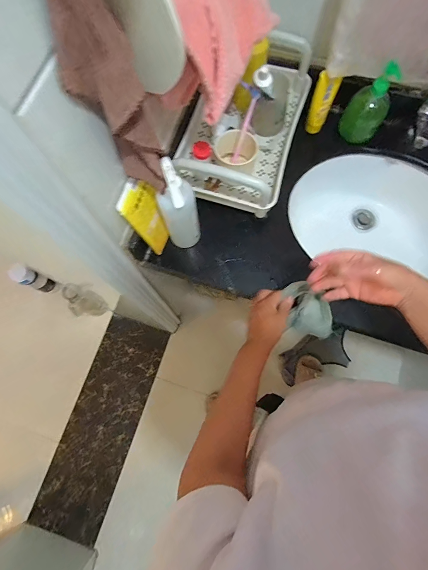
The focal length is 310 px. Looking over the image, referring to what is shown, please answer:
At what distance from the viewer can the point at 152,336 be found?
4.660ft

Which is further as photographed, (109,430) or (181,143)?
(109,430)

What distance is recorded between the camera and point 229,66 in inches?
16.86

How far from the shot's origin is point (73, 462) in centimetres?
127.6

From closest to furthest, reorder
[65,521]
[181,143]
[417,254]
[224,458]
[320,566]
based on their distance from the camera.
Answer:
[320,566], [224,458], [181,143], [417,254], [65,521]

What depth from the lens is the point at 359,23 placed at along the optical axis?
539mm

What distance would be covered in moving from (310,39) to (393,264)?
50.2 cm

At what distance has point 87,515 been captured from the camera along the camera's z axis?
1.24m

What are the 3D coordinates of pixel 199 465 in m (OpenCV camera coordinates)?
(-0.018, 0.228, 0.386)

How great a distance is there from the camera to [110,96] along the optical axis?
0.33m

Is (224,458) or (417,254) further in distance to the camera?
(417,254)

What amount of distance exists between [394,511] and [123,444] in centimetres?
135.5

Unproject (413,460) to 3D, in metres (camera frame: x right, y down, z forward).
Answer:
(0.151, 0.133, 0.233)

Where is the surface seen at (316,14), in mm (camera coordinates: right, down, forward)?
(197, -519, 589)

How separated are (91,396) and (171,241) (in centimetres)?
101.1

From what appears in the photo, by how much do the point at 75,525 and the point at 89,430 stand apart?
0.35 metres

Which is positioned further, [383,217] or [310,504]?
[383,217]

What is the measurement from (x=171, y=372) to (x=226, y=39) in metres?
1.26

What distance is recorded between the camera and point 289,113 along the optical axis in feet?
2.35

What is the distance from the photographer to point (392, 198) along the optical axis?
81.8 centimetres

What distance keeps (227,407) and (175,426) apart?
107.2 cm

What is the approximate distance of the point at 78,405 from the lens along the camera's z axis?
1355 mm

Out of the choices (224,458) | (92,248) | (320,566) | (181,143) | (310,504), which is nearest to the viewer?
(320,566)
